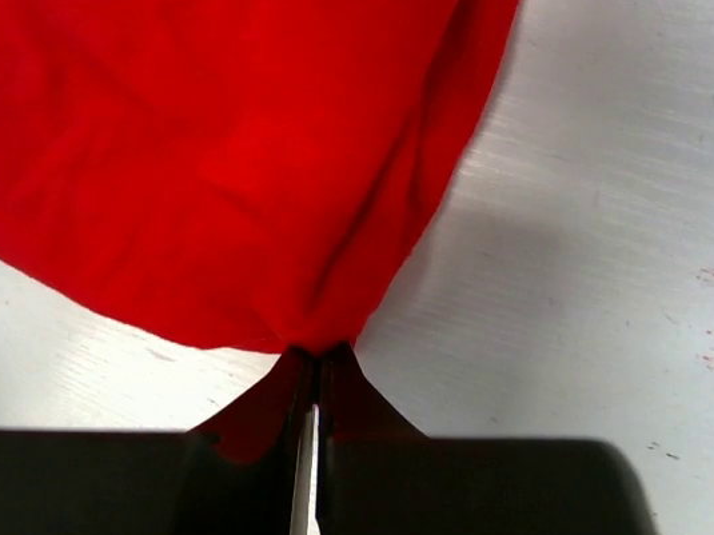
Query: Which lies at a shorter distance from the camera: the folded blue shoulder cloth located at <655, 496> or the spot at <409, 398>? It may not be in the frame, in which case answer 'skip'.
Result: skip
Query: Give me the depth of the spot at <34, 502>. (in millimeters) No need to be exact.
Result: 30 mm
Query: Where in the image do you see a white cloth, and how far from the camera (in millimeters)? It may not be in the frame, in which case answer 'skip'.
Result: skip
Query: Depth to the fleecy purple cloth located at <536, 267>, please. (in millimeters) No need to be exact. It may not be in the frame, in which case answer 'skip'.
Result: skip
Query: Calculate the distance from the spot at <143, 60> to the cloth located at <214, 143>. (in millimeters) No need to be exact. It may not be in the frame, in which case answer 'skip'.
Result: 25 mm
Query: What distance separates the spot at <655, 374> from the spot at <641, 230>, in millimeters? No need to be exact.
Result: 37 mm
